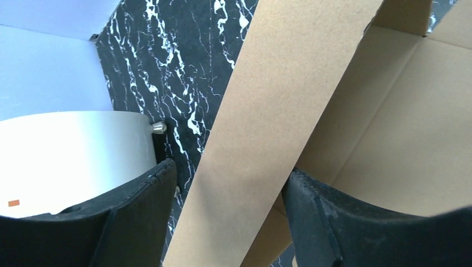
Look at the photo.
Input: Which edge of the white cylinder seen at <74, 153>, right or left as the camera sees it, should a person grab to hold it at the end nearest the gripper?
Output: Right.
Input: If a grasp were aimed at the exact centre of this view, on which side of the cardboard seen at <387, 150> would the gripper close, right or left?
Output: Left.
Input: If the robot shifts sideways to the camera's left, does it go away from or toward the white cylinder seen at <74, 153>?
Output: Toward.
